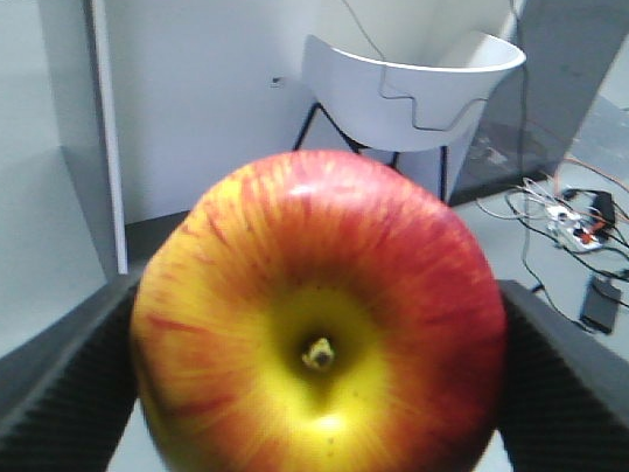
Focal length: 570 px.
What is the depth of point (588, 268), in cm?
202.0
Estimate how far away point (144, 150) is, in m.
1.677
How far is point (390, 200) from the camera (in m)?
0.107
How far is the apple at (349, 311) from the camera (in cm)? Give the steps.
True size ~ 6.7 cm
Opposite edges: (133, 311), (504, 311)
Size in pixels = 504 - 133 = 371 px
Depth = focal length * true size / size in pixels = 570 * 6.7 / 371 = 10.3 cm
